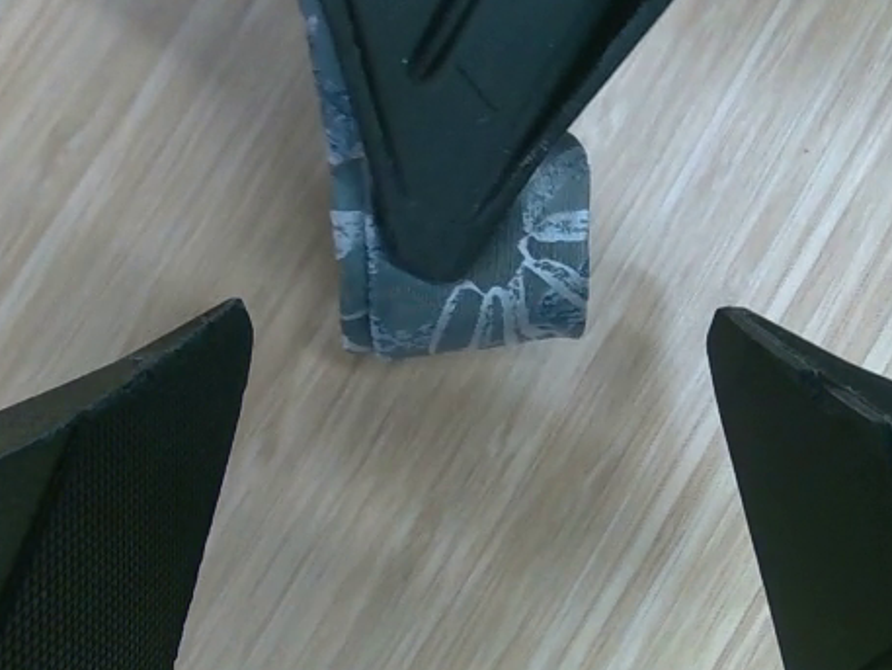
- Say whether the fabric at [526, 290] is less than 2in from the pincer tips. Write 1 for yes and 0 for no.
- 1
